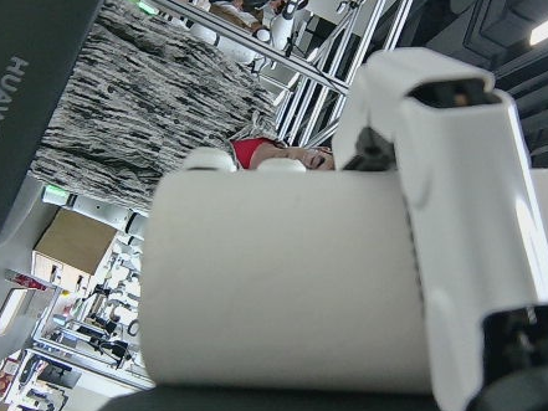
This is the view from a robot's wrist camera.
**Question:** Please determine whether the spot at [297, 278] is closer to the camera than the surface at [223, 78]. Answer in JSON.
**Answer:** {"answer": true}

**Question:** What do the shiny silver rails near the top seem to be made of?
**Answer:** Metal, perhaps aluminium

**Question:** the surface at [387, 198] vs the surface at [194, 128], which is further away
Answer in JSON.
**Answer:** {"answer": "surface at [194, 128]"}

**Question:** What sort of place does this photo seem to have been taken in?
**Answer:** It looks like an indoor workshop or lab with robot arms and metal frames.

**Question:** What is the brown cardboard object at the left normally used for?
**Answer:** Storing or carrying things

